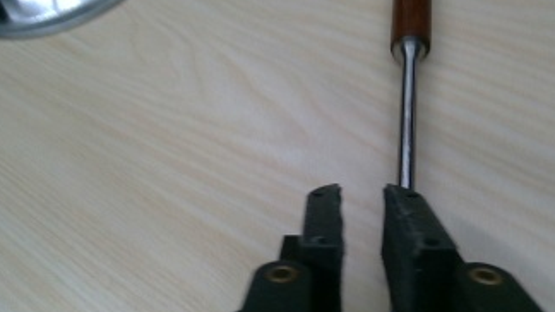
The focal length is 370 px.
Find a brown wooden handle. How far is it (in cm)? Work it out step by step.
Position in the image: (410, 24)
Endpoints: (392, 15), (428, 17)
Span in the image = √((428 − 392)² + (17 − 15)²) = 36 px
Physical span ≈ 1.6 cm
Distance from the camera = focal length × physical span ÷ span in the image = 370 × 1.6 ÷ 36 = 16.4 cm
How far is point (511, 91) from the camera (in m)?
0.162
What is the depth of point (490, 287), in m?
0.066
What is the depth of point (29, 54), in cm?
19.7
